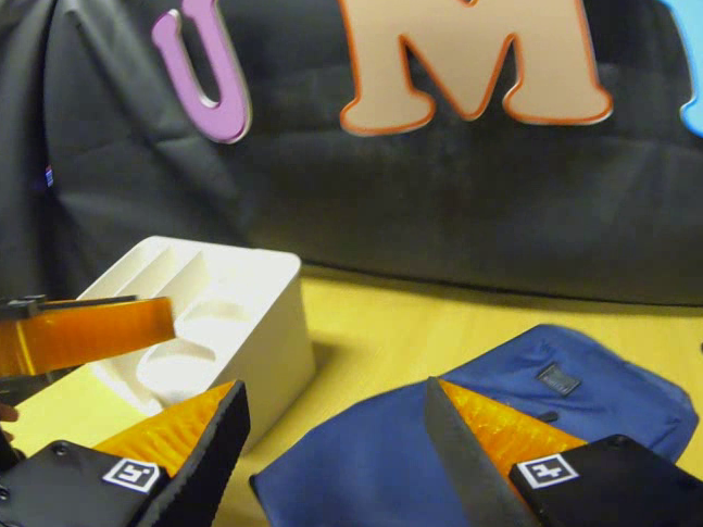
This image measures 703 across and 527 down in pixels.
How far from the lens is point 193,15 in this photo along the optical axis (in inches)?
15.27

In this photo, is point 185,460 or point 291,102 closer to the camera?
point 185,460

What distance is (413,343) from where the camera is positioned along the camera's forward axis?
1.721 ft

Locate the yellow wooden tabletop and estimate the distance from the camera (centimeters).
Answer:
(405,337), 53.9 centimeters

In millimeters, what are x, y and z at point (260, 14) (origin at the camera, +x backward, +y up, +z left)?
(-366, 398, 129)

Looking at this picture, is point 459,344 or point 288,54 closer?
point 288,54

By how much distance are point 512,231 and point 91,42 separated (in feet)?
2.964

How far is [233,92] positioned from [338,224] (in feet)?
1.021

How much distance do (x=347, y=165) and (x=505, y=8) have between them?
13.79 inches

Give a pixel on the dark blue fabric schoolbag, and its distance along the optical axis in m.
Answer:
(394, 484), 0.258 m

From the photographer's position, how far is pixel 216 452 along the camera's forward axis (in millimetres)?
98

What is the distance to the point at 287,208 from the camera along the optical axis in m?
0.618

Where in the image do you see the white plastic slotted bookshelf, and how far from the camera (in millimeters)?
(221, 321), 365 millimeters

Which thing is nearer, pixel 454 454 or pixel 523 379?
pixel 454 454

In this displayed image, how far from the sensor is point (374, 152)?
487mm

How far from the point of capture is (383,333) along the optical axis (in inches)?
21.81

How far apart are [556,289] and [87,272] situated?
3.623 feet

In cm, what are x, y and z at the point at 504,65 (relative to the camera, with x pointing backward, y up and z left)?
(-33.3, 26.9, -18.9)

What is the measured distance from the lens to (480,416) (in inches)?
4.40

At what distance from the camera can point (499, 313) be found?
0.559m
